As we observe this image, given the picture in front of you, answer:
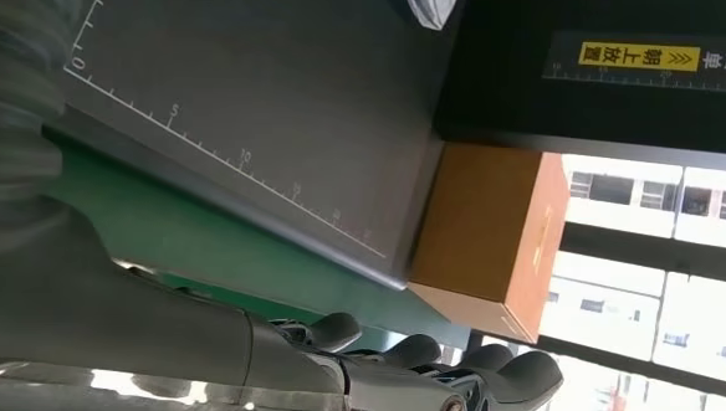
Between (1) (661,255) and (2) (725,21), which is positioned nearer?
(2) (725,21)

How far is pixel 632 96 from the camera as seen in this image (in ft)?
1.319

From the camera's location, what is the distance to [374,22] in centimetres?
36.7

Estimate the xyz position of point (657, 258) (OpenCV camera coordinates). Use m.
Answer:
(1.620, 0.295, 2.785)

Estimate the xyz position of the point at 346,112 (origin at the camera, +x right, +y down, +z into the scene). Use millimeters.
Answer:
(-10, -61, 355)

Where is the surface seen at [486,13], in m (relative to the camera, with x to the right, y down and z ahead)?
(0.113, -0.175, 0.480)

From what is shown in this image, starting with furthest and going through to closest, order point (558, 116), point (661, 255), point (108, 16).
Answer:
1. point (661, 255)
2. point (558, 116)
3. point (108, 16)

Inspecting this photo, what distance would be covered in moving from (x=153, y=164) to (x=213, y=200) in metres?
0.042

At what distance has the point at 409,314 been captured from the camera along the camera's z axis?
585mm

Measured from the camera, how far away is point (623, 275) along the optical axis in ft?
9.444

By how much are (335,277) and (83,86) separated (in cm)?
26.3

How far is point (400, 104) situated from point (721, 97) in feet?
0.790

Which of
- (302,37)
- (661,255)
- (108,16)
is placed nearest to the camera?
(108,16)

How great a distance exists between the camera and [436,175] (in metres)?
0.500

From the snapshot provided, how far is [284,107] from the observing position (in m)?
0.302

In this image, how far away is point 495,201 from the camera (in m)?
0.489

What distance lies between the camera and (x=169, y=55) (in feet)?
0.773

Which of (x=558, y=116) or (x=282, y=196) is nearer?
(x=282, y=196)

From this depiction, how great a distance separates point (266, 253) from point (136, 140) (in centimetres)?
14.3

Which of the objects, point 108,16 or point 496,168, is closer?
point 108,16

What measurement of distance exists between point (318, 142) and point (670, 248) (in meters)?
2.968

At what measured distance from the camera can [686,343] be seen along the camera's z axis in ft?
8.488

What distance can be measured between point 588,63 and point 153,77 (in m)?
0.340
